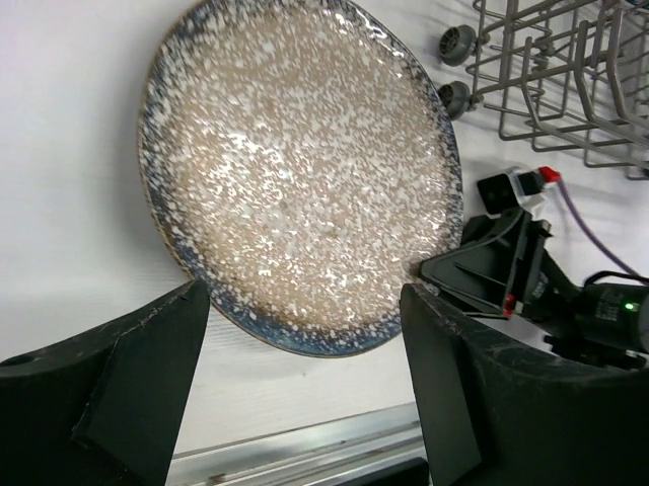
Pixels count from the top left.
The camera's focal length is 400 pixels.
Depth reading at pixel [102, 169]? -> 25.1 centimetres.
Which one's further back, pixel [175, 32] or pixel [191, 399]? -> Pixel [191, 399].
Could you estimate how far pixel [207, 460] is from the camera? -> 30.0 centimetres.
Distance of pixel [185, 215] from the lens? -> 23.7 centimetres.
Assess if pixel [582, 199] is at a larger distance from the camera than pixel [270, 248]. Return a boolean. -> True
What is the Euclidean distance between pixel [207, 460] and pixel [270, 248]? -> 17.2 centimetres.
